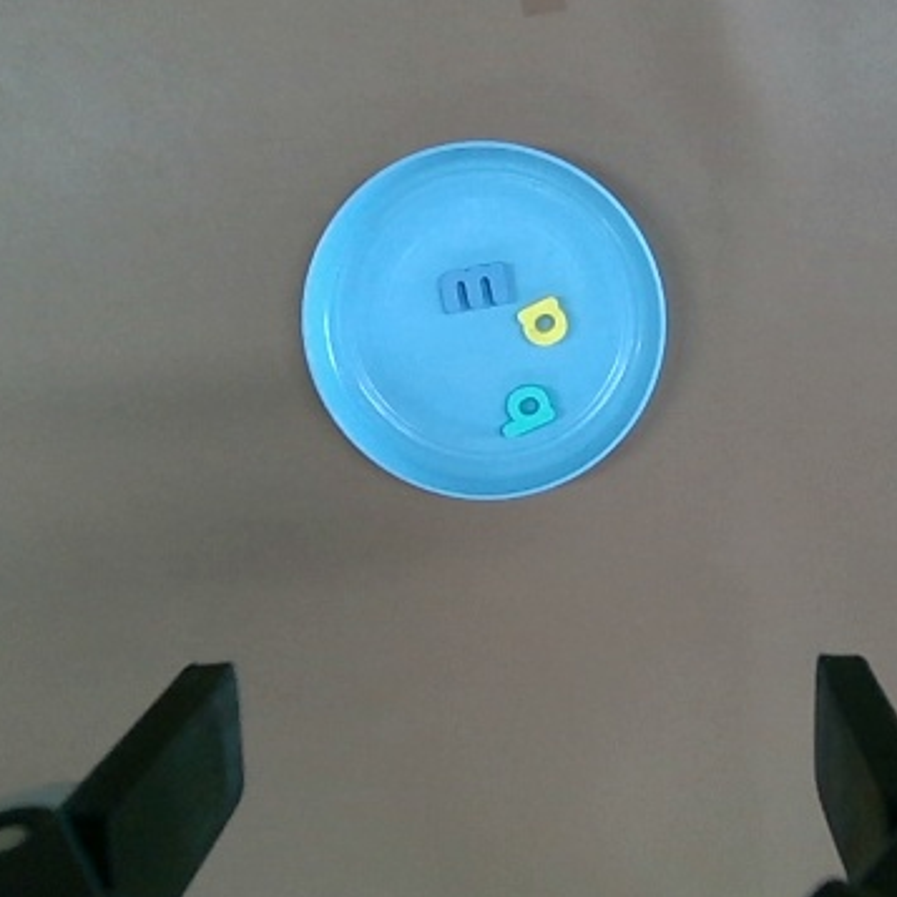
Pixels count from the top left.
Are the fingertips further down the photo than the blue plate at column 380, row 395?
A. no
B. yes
B.
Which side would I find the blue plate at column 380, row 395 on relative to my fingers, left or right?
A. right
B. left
B.
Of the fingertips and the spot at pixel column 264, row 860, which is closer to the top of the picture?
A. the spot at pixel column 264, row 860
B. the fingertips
B.
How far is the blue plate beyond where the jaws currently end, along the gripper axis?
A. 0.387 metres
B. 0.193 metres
A.
